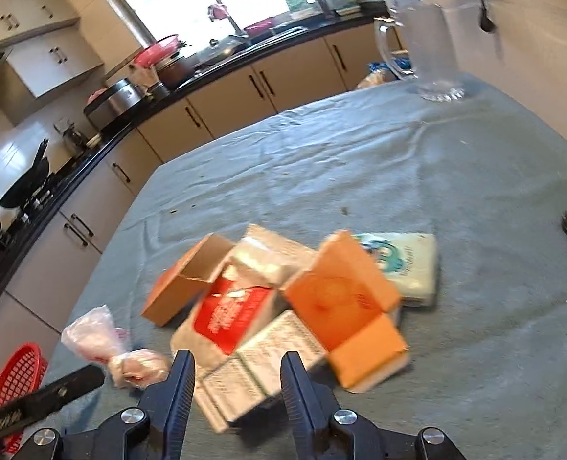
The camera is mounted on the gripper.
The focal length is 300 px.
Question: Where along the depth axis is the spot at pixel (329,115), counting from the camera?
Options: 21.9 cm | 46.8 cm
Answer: 46.8 cm

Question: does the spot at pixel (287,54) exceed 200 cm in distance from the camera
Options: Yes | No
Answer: No

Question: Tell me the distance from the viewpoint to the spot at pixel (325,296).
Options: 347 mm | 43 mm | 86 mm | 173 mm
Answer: 173 mm

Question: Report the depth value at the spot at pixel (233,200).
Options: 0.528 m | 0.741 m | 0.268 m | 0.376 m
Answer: 0.376 m

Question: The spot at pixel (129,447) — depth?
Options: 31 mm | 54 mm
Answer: 54 mm

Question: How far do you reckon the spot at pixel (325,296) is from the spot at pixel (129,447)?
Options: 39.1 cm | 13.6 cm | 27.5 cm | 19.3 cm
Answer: 13.6 cm

